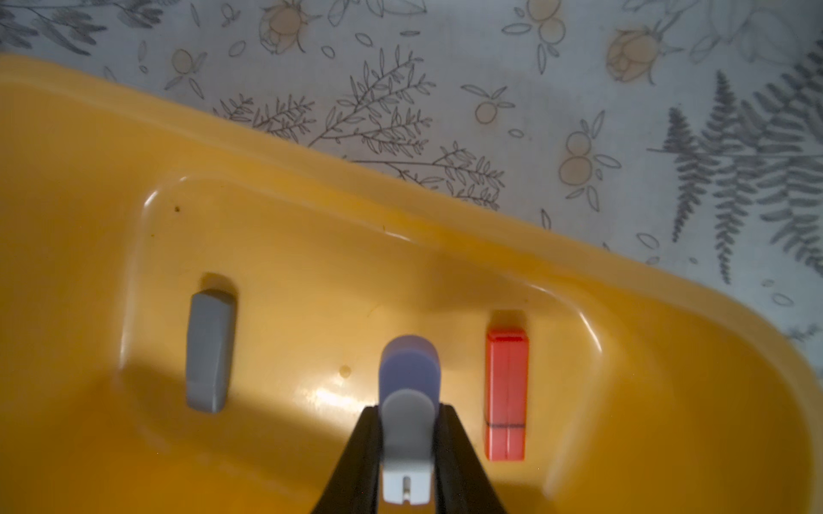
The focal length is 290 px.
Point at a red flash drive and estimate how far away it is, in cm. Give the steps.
Location: (508, 396)
Opposite edges: (506, 460), (507, 325)
Size in pixels = √((507 - 506)² + (460 - 325)²) = 135 px
Actual size ≈ 5.7 cm
Depth = focal length · actual size / size in pixels = 290 · 5.7 / 135 = 12.2 cm
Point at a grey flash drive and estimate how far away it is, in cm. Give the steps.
Location: (211, 351)
Opposite edges: (205, 412), (213, 291)
Size in pixels = √((213 - 205)² + (412 - 291)²) = 121 px
Actual size ≈ 5.6 cm
Depth = focal length · actual size / size in pixels = 290 · 5.6 / 121 = 13.4 cm
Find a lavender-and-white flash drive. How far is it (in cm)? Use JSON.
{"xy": [408, 360], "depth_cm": 8.4}
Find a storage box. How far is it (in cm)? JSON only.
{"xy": [89, 133], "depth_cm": 9.3}
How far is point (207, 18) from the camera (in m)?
0.12
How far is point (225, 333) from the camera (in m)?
0.13
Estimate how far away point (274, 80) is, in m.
0.12
